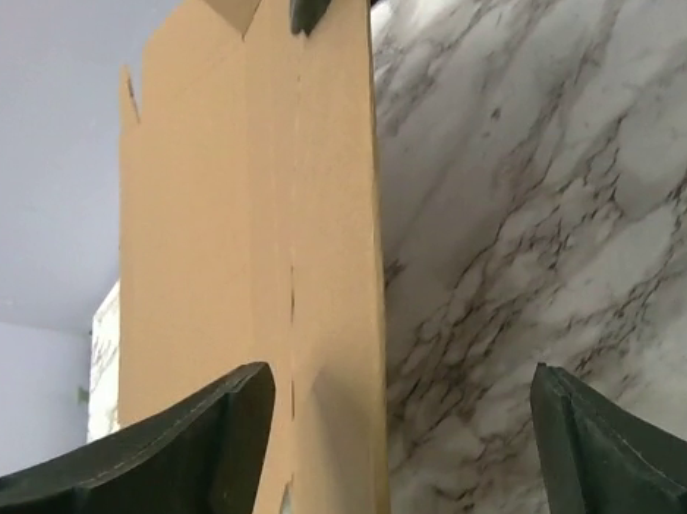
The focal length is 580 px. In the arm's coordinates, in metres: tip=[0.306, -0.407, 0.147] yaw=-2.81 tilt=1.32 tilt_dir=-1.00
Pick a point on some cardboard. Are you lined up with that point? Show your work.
Cardboard: pixel (252, 239)
Going straight down, the gripper lands at: (402, 378)
Gap right in the picture ≈ -0.178 m
Gap up in the picture ≈ 0.121 m
Picture right, in the arm's axes = (cos(yaw), sin(yaw)) = (cos(-2.81), sin(-2.81)) = (-0.946, -0.326)
Picture up, in the arm's axes = (-sin(yaw), cos(yaw)) = (0.326, -0.946)
Move = gap right × picture right + gap up × picture up = -0.178 × (-0.946, -0.326) + 0.121 × (0.326, -0.946) = (0.208, -0.056) m
Target = tip + move = (0.306, -0.407) + (0.208, -0.056) = (0.514, -0.463) m
Distance to move = √(0.208² + (-0.056)²) = 0.215 m
Lined up (within 0.02 m)? 0.215 ≥ 0.02, so no
